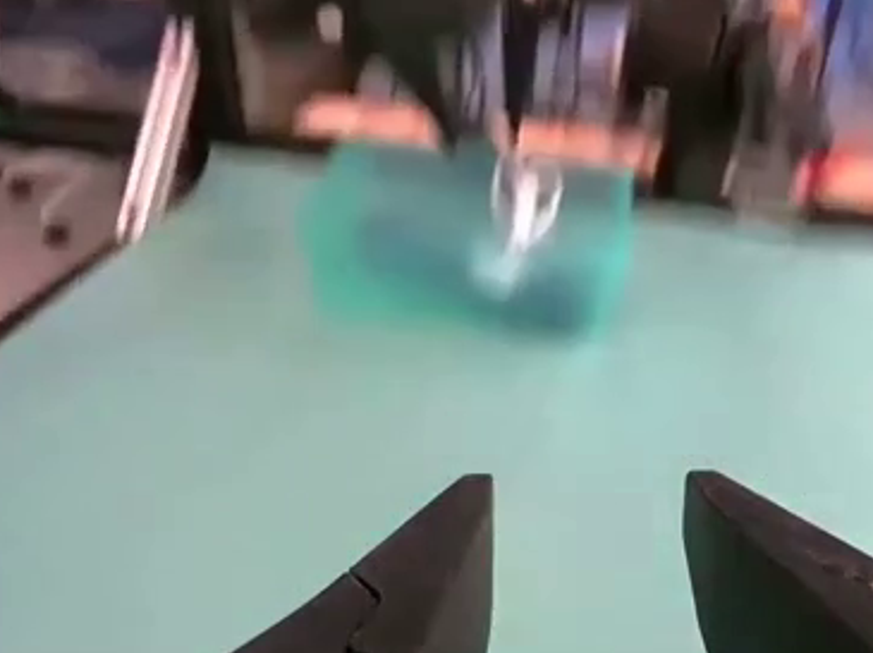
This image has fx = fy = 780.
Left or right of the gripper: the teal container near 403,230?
left
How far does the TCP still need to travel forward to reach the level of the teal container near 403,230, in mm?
320 millimetres
